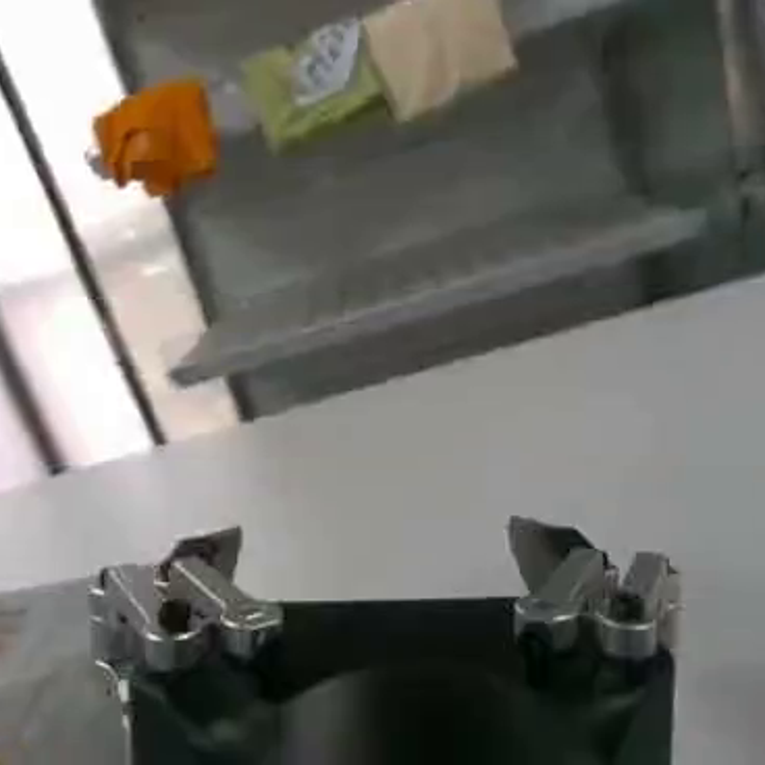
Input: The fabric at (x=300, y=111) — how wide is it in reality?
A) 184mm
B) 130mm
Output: B
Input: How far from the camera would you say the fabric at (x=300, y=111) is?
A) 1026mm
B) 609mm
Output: A
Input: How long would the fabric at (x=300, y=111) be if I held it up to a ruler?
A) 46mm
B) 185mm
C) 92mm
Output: B
